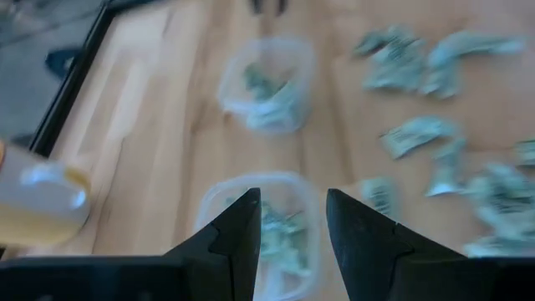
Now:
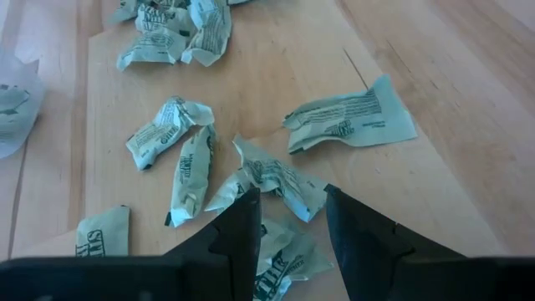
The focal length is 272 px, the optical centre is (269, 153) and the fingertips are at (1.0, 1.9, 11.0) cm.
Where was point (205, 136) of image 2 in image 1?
[460, 144]
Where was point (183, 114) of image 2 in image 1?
[440, 127]
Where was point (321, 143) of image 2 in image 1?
out of view
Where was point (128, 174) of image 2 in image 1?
[386, 157]
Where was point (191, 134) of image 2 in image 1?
[445, 140]
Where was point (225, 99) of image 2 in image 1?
[460, 121]
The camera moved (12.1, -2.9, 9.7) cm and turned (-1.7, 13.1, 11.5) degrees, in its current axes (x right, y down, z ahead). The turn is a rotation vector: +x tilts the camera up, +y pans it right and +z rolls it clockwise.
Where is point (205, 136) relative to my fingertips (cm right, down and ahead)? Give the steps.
Same point in image 1: (460, 144)
Lens distortion: small
With the camera's turn undone = (460, 144) rotated by (1.7, -13.1, -11.5) degrees = (374, 110)
Parallax in x = 374 − 205 = 169 px
Pixels from centre = 374 − 269 = 105 px
Depth = (focal length × move right − pixels from centre × move ahead) / parallax = (272 × 12.1 − 105 × 9.7) / 169 = (3291.2 − 1018.5) / 169 = 2272.7 / 169 = 13.4 cm
Right of the camera = (x − centre x) × depth / focal length = (205 − 269) × 13.4 / 272 = -3.2 cm
Down from the camera = (y − centre y) × depth / focal length = (136 − 153) × 13.4 / 272 = -0.8 cm
From the fingertips = (right, down, depth) − fingertips = (-3.2, -0.8, 13.4) − (1.0, 1.9, 11.0) = (-4.2, -2.7, 2.4) cm
Between the fingers? no
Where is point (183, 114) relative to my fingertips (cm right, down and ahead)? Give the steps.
Same point in image 1: (440, 127)
Lens distortion: small
With the camera's turn undone = (440, 127) rotated by (1.7, -13.1, -11.5) degrees = (356, 97)
Parallax in x = 356 − 183 = 173 px
Pixels from centre = 356 − 269 = 87 px
Depth = (focal length × move right − pixels from centre × move ahead) / parallax = (272 × 12.1 − 87 × 9.7) / 173 = (3291.2 − 843.9) / 173 = 2447.3 / 173 = 14.1 cm
Right of the camera = (x − centre x) × depth / focal length = (183 − 269) × 14.1 / 272 = -4.5 cm
Down from the camera = (y − centre y) × depth / focal length = (114 − 153) × 14.1 / 272 = -2.0 cm
From the fingertips = (right, down, depth) − fingertips = (-4.5, -2.0, 14.1) − (1.0, 1.9, 11.0) = (-5.5, -3.9, 3.1) cm
Between the fingers? no
